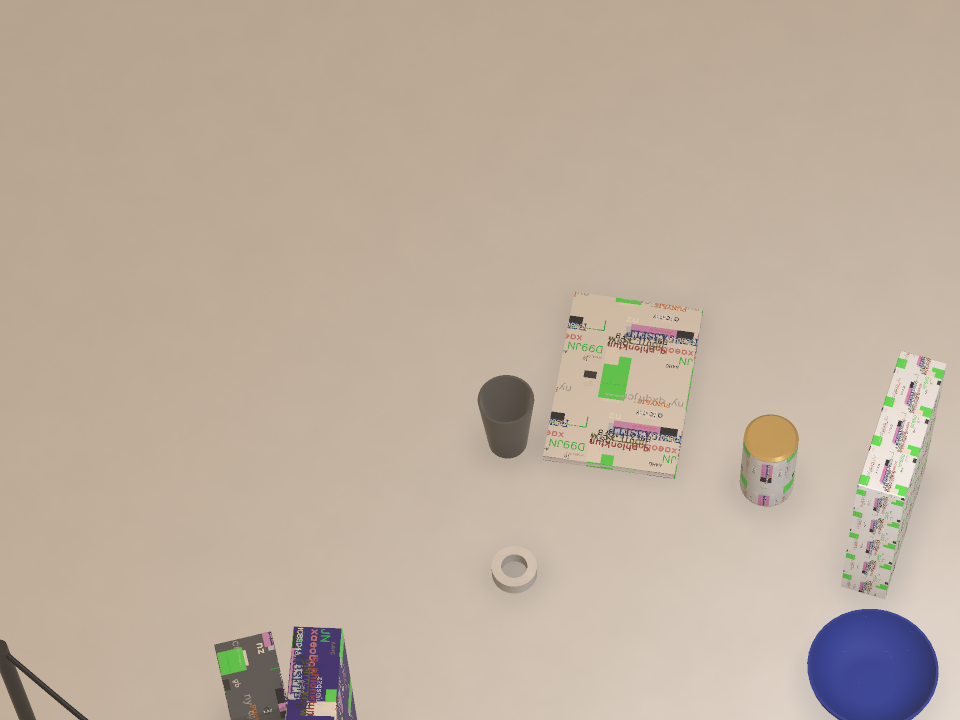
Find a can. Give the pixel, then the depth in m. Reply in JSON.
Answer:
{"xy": [768, 460], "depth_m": 3.609}

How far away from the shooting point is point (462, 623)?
364.4cm

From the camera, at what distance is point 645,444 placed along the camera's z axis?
3749 mm

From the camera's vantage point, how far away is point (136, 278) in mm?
3908

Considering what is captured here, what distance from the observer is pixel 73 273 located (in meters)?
3.915

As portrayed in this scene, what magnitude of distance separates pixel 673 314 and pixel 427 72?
0.507 meters

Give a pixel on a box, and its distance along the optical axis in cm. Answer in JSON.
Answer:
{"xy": [892, 474], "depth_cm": 343.2}

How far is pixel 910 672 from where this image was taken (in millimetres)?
3583

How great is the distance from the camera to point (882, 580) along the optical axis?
360.3 cm

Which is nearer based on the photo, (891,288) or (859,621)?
(859,621)

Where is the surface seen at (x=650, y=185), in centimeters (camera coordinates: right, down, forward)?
(22.4, -22.9, 395.7)

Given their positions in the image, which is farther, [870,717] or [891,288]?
[891,288]

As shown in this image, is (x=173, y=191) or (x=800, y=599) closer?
(x=800, y=599)

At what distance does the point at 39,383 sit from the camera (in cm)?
383.2

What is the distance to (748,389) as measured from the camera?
3797mm

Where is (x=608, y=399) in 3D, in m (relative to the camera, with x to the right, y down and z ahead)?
(0.161, 0.050, 3.783)

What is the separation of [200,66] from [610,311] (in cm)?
67.9

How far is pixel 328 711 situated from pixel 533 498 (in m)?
0.540

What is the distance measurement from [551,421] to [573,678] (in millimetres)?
347
